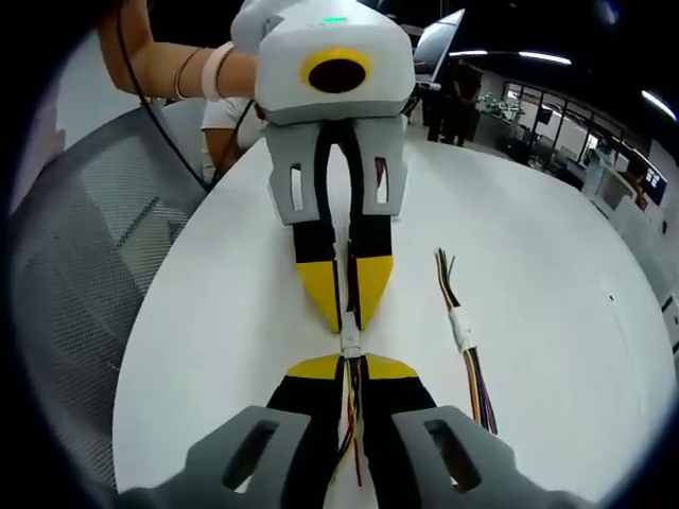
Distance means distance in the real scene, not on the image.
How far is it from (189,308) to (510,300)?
0.270 meters

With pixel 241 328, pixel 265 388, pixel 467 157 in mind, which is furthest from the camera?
pixel 467 157

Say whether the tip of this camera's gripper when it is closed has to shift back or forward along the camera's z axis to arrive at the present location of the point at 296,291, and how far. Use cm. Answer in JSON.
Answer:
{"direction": "forward", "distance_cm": 3.3}

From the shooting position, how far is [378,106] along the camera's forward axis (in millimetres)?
93

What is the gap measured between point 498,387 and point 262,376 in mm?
154

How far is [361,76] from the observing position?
0.231ft

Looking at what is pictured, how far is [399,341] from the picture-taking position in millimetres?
135

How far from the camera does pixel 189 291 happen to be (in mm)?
152

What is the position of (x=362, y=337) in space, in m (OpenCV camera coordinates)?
(0.010, 0.051, 0.137)

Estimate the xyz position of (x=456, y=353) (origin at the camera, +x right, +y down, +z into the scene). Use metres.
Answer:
(0.074, 0.064, 0.128)

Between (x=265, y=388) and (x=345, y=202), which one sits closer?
(x=265, y=388)

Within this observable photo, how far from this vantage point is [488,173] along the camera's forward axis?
0.380 m

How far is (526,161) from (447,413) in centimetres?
454.7

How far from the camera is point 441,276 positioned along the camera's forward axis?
0.174 meters

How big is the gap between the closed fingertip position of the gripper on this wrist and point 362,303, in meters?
0.028

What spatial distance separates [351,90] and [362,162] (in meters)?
0.044

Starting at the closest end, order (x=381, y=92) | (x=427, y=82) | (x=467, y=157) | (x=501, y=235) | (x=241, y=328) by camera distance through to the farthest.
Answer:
(x=381, y=92) → (x=241, y=328) → (x=501, y=235) → (x=427, y=82) → (x=467, y=157)

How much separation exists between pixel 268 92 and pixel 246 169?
278 millimetres

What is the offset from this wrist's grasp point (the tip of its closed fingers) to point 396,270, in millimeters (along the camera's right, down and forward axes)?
(29, -45, 51)

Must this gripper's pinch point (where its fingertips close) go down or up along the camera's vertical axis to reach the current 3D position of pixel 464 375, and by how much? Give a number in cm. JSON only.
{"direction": "down", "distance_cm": 2.1}

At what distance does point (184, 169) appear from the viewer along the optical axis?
229mm

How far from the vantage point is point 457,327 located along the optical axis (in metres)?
0.138

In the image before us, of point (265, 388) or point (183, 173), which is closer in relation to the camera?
point (265, 388)

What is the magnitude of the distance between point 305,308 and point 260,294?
3.6 cm

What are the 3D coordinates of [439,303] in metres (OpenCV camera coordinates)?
(0.070, 0.035, 0.156)

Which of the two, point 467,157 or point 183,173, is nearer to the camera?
point 183,173

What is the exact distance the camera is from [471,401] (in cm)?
10.3
